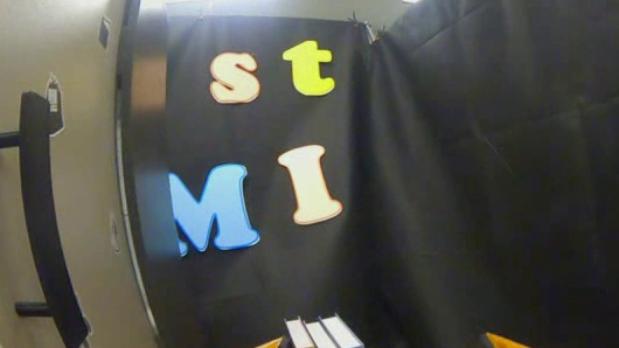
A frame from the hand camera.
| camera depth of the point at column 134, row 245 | 41.0 centimeters |
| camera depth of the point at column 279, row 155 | 112.4 centimeters |
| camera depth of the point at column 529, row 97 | 62.8 centimeters |
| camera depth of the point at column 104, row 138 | 36.9 centimeters |
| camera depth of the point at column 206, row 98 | 110.5 centimeters |
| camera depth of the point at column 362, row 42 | 132.3 centimeters |
